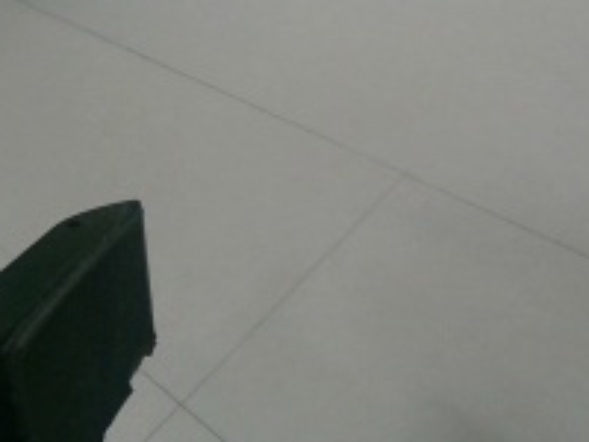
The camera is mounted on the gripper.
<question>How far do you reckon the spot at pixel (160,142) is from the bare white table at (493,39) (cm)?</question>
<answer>12.9</answer>
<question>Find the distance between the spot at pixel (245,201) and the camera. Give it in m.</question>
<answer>0.204</answer>
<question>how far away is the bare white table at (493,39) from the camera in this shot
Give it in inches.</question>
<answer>9.2</answer>
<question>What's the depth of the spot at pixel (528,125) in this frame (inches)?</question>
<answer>7.9</answer>
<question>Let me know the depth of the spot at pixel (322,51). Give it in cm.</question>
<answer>25.0</answer>
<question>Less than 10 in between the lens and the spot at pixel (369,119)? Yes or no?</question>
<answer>Yes</answer>
